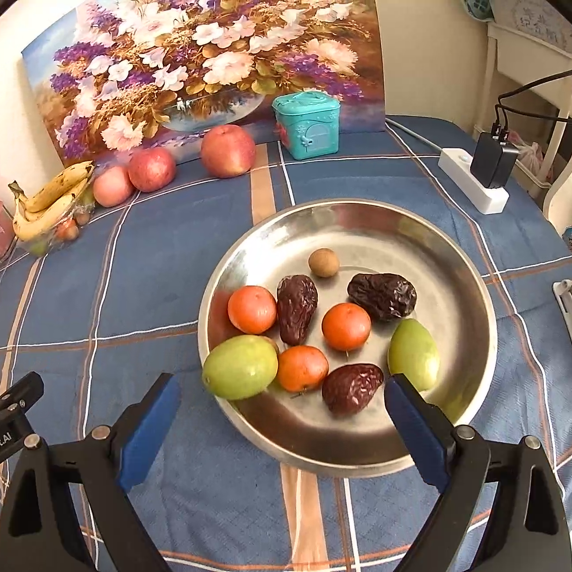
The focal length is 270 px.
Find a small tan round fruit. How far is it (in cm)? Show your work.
Pixel: (324, 263)
Edges: (308, 262), (339, 262)
Span in the image = 339 − 308 = 31 px
True span ≈ 2.7 cm
Distance from the camera = focal length × true span / span in the image = 270 × 2.7 / 31 = 23.5 cm
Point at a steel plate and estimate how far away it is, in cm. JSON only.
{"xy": [373, 237], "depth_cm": 24.8}
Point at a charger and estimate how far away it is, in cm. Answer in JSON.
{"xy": [491, 175], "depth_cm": 22.4}
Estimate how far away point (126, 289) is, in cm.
27.2
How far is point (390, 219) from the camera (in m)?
0.236
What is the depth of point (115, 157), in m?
0.363
